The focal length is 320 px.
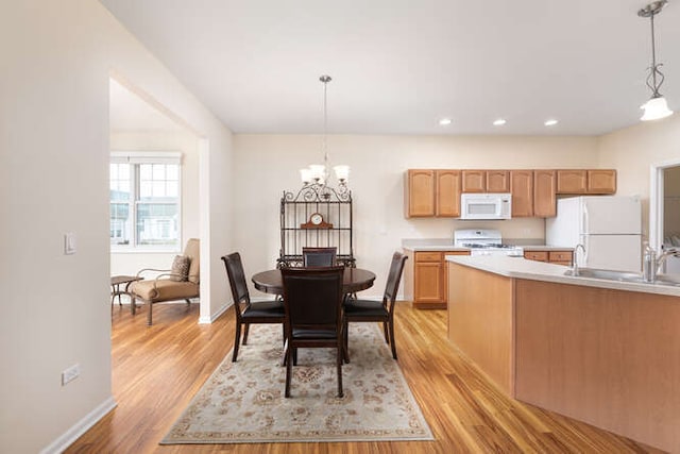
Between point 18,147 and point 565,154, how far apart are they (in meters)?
6.42

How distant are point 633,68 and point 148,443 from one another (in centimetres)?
478

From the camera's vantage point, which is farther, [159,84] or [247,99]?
[247,99]

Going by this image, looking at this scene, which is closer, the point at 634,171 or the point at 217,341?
the point at 217,341

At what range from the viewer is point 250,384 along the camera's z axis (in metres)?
2.49

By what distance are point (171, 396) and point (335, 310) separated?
1358mm

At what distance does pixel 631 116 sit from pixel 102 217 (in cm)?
599

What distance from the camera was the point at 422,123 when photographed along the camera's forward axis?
453 centimetres

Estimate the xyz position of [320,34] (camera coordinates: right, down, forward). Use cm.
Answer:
(-15, -144, 239)

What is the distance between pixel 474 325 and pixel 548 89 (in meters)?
2.61

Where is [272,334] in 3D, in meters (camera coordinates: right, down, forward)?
(-0.77, 1.22, 3.64)

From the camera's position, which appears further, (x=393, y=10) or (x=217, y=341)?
(x=217, y=341)

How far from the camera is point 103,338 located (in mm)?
2107

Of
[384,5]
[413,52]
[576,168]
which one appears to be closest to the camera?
[384,5]

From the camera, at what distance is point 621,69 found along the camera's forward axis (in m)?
2.95

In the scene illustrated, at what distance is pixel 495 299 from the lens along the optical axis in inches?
97.4

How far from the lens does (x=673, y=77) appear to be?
3.09 meters

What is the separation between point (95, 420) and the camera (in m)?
2.01

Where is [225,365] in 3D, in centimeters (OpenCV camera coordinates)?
(-101, 123, 283)

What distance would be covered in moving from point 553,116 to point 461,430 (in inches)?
161

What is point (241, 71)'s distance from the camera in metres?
2.96

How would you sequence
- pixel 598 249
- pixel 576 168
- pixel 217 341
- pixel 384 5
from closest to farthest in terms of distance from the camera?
pixel 384 5
pixel 217 341
pixel 598 249
pixel 576 168

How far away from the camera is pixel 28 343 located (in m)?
1.57
